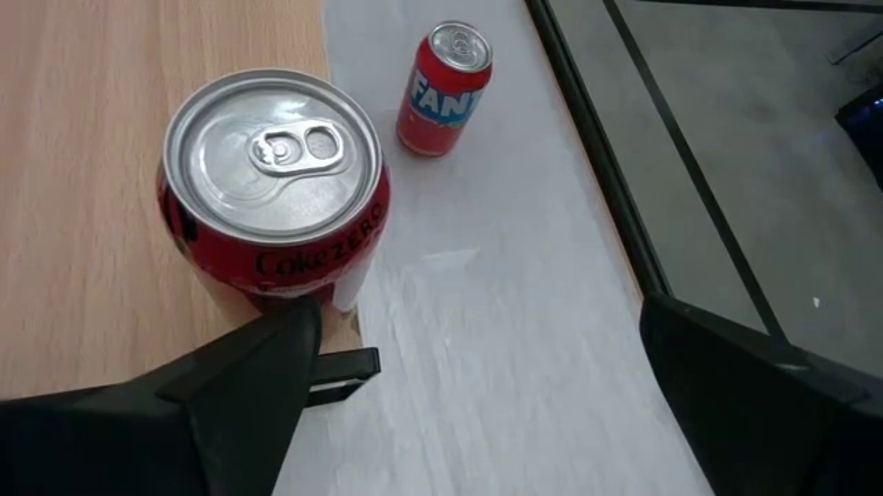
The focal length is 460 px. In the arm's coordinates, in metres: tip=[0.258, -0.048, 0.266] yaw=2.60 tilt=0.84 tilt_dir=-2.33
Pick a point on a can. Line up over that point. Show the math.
Can: pixel (449, 77)
Spot straight below the gripper: (372, 424)
Error right in the image ≈ 0.031 m
Error up in the image ≈ 0.253 m
Image right, in the arm's axes = (cos(yaw), sin(yaw)) = (cos(2.60), sin(2.60)) = (-0.857, 0.516)
Image up, in the arm's axes = (-sin(yaw), cos(yaw)) = (-0.516, -0.857)
Move = error right * image right + error up * image up = 0.031 * (-0.857, 0.516) + 0.253 * (-0.516, -0.857) = (-0.157, -0.201) m
Goal = tip + move = (0.258, -0.048) + (-0.157, -0.201) = (0.101, -0.249) m
Distance to move = sqrt((-0.157)^2 + (-0.201)^2) = 0.255 m
Lined up before moving (within 0.02 m)? 0.255 >= 0.02, so no
